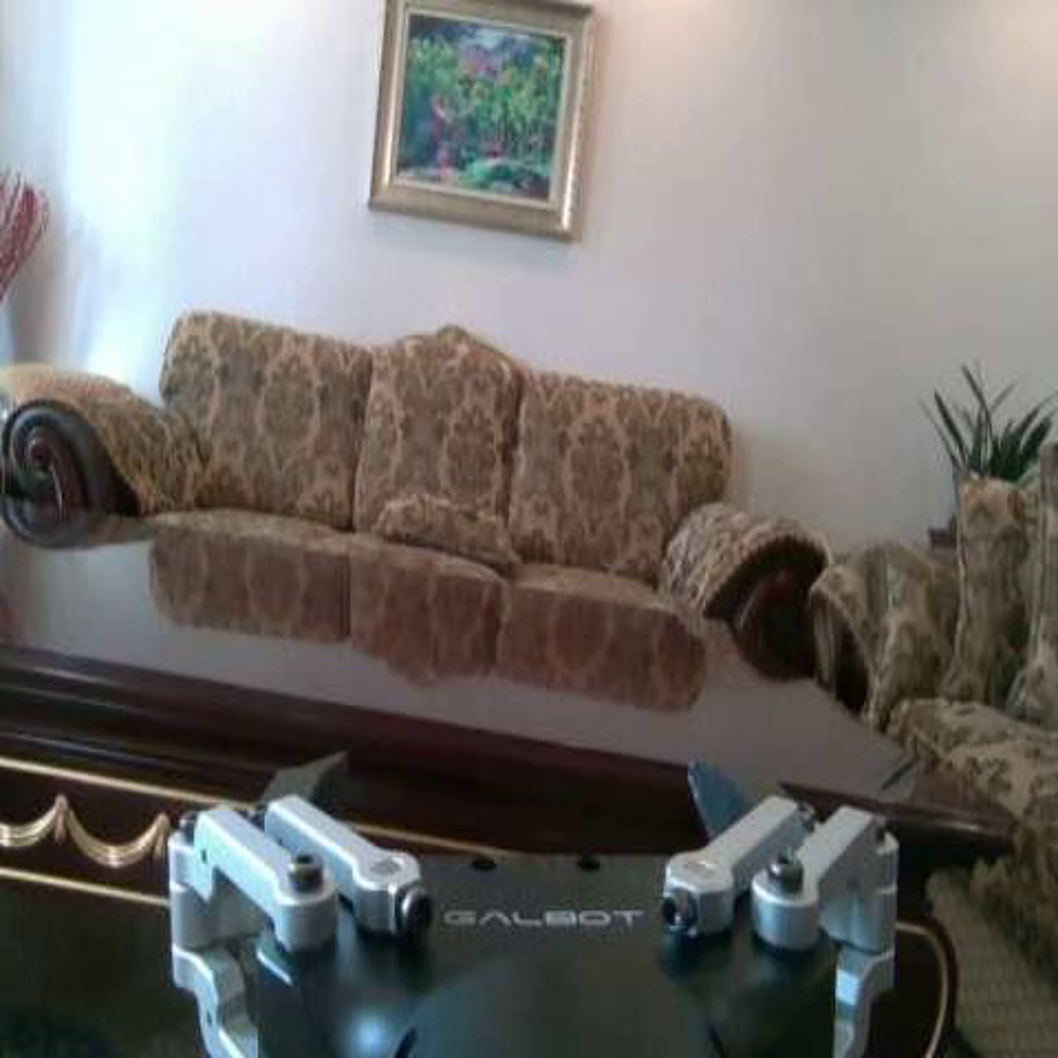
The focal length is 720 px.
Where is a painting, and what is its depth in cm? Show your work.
Position in the image: (483, 104)
Opposite edges: (381, 103), (583, 121)
Size in pixels = sqrt((583 - 381)^2 + (121 - 103)^2) = 203 px
Physical size: about 78.4 cm
Depth = focal length * physical size / size in pixels = 720 * 78.4 / 203 = 278.1 cm
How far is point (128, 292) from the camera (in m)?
2.875
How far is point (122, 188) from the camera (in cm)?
285.1
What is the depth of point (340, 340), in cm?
263.1
